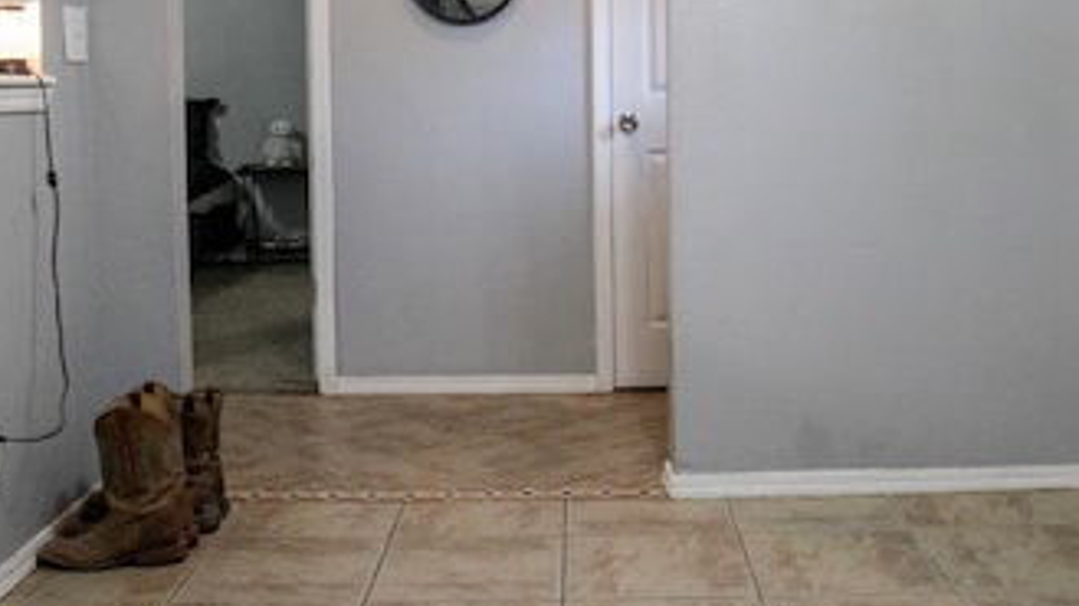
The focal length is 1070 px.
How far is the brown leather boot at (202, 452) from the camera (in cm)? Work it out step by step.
Edges: (201, 388), (211, 533)
Real span ≈ 35.0 cm
Apparent span = √((211 − 201)² + (533 − 388)²) = 145 px
Distance from the camera = focal length × real span / apparent span = 1070 × 35.0 / 145 = 258.3 cm
